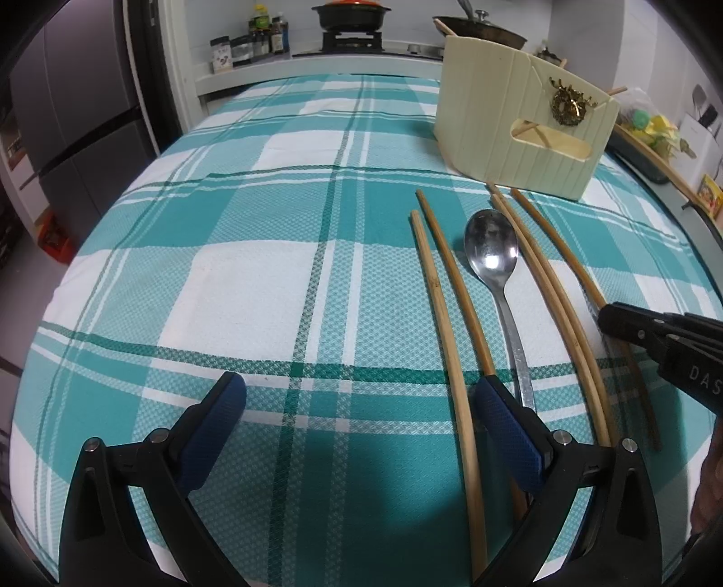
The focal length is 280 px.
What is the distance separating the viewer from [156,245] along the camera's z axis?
0.527 ft

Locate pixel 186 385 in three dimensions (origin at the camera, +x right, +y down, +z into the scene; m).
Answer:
(-0.079, 0.039, 0.106)

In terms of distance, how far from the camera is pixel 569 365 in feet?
0.366

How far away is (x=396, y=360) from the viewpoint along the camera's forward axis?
0.383ft

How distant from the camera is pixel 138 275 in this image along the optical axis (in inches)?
5.69

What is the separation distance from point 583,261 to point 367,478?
20.2 centimetres

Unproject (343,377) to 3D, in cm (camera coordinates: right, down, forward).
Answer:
(-0.7, 3.2, 11.2)

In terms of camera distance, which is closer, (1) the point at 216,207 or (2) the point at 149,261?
(2) the point at 149,261

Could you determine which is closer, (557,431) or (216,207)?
(557,431)

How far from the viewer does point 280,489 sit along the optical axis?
0.275 feet

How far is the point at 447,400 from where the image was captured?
106 millimetres

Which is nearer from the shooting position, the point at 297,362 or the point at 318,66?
the point at 297,362

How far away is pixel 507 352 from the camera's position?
118 millimetres

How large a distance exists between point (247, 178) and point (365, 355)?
182 millimetres

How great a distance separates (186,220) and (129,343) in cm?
10.4

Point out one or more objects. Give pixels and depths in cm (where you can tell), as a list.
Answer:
- metal spoon (492, 252): 13.7 cm
- black pot (353, 17)
- cream utensil holder (519, 121): 15.9 cm

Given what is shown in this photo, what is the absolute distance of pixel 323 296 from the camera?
0.136 metres

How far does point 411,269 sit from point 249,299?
8.6 centimetres
